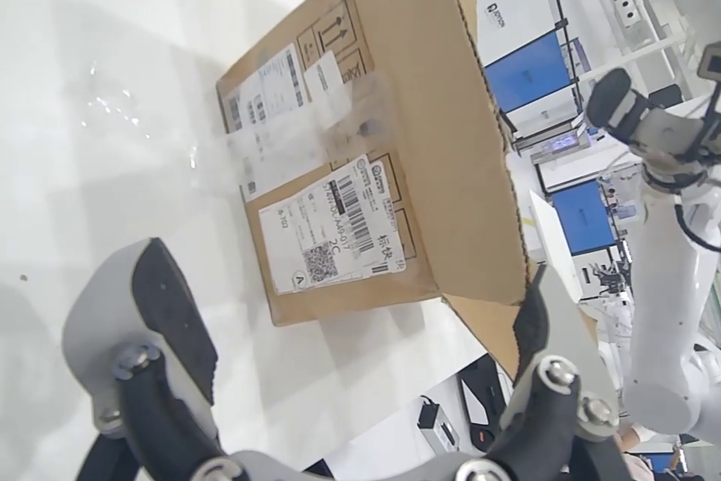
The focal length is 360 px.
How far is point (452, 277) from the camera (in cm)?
19.6
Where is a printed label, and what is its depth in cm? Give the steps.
Position in the image: (337, 232)
Edge pixels: (319, 182), (341, 281)
Apparent size = sqrt((341 - 319)^2 + (281 - 182)^2) = 101 px
Actual size ≈ 7.7 cm
Depth = focal length * actual size / apparent size = 360 * 7.7 / 101 = 27.4 cm
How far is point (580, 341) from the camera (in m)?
0.091
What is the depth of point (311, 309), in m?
0.286
